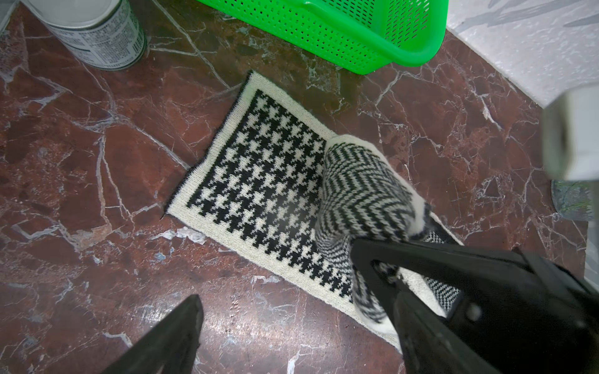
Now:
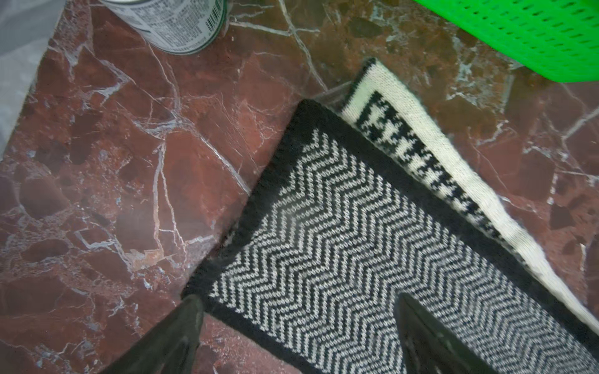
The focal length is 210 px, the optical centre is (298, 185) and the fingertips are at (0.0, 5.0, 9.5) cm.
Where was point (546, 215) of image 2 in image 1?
[381, 150]
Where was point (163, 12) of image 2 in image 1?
[102, 36]
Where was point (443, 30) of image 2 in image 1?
[294, 50]
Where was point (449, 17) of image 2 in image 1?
[294, 43]
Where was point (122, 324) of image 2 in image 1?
[72, 307]
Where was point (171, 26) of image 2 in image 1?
[107, 46]
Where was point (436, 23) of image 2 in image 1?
[289, 46]
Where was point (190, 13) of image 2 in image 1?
[121, 39]
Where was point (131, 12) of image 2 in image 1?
[78, 36]
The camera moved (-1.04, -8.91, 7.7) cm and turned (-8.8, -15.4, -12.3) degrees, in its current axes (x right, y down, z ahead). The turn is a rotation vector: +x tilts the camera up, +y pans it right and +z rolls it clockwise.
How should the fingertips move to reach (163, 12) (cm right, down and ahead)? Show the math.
Match in image 1: (102, 36)
Lens distortion: small
With the camera's turn undone = (102, 36) rotated by (8.8, 15.4, 12.3) degrees = (205, -18)
Parallax in x = 205 − 163 = 42 px
Pixels from centre = 205 − 298 = -93 px
Depth = (focal length × move right − pixels from centre × move ahead) ÷ parallax = (210 × (-1.04) − (-93) × 7.7) ÷ 42 = (-218.4 − (-716.1)) ÷ 42 = 497.7 ÷ 42 = 11.8 cm
Right of the camera ≈ -7.6 cm
Down from the camera ≈ -9.1 cm
Offset = (right, down, depth) − fingertips = (-7.6, -9.1, 11.8) − (0.0, 5.0, 9.5) = (-7.6, -14.1, 2.3) cm
Would closing now pinch that exact spot? no
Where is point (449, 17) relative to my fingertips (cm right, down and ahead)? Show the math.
Match in image 1: (294, 43)
Lens distortion: small, but non-square pixels can throw off triangulation
Estimated depth ≈ 16.4 cm
Right of the camera ≈ 11.9 cm
Down from the camera ≈ -12.4 cm
Offset = (right, down, depth) − fingertips = (11.9, -12.4, 16.4) − (0.0, 5.0, 9.5) = (11.9, -17.4, 6.9) cm
Would closing now pinch that exact spot? no
